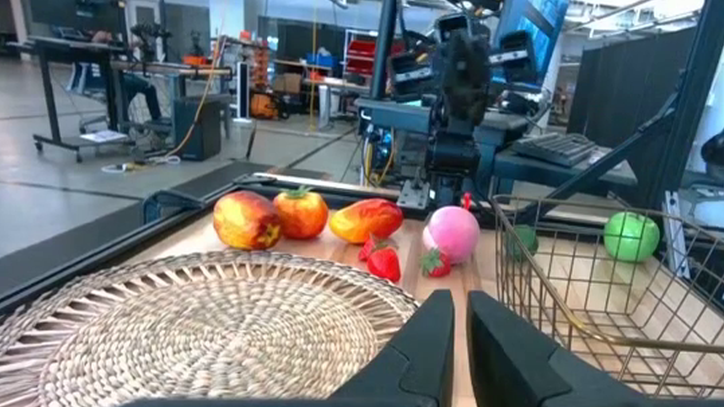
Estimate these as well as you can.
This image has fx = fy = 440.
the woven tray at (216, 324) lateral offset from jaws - Left 168 mm.
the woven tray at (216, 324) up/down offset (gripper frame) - Down 123 mm.
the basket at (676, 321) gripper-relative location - Right 232 mm; down 164 mm; forward 264 mm.
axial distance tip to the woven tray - 191 mm.
